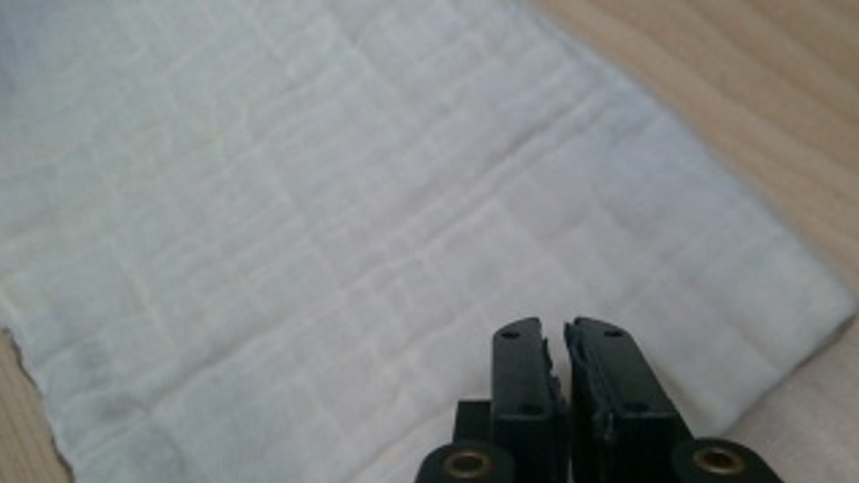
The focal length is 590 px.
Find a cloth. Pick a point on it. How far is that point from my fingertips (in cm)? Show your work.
Where the fingertips would meet: pixel (552, 359), depth ≈ 11.2 cm
Cloth: pixel (280, 188), depth ≈ 14.1 cm
Forward = object depth - fingertip depth = 14.1 - 11.2 = 2.9 cm
Right of the fingertips ≈ -6.3 cm
Down from the fingertips ≈ -3.9 cm
Distance = √(forward² + right² + down²) = √(2.9² + (-6.3)² + (-3.9)²) = 8.0 cm
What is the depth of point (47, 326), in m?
0.132
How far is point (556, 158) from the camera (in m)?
0.137
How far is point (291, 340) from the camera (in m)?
0.127
